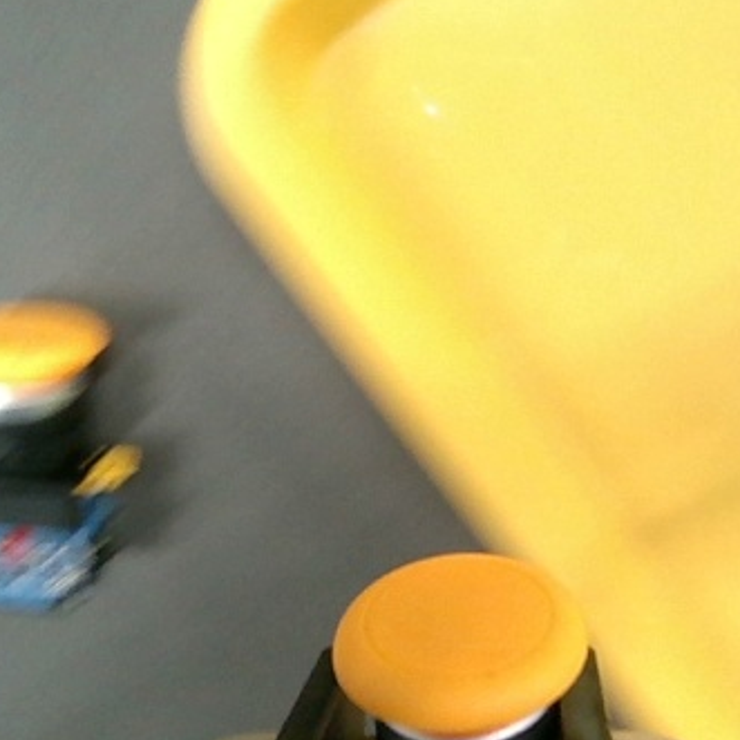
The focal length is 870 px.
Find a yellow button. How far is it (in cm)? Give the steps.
Position in the image: (457, 644)
Opposite edges: (340, 685), (575, 606)
Span in the image = √((575 − 340)² + (685 − 606)²) = 248 px
Actual span ≈ 3.8 cm
Distance from the camera = focal length × actual span ÷ span in the image = 870 × 3.8 ÷ 248 = 13.3 cm
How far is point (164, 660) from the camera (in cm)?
27.4
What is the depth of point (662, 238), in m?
0.237
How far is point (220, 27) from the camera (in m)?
0.188
